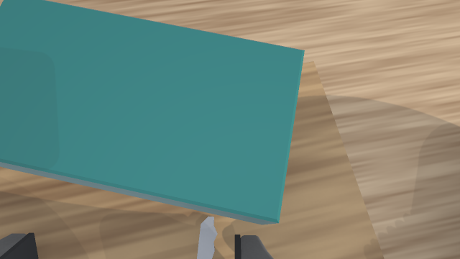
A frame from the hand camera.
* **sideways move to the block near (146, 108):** 0.8 centimetres to the right
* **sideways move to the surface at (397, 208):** 10.0 centimetres to the right
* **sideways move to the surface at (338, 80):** 8.2 centimetres to the right
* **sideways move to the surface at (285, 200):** 5.5 centimetres to the right
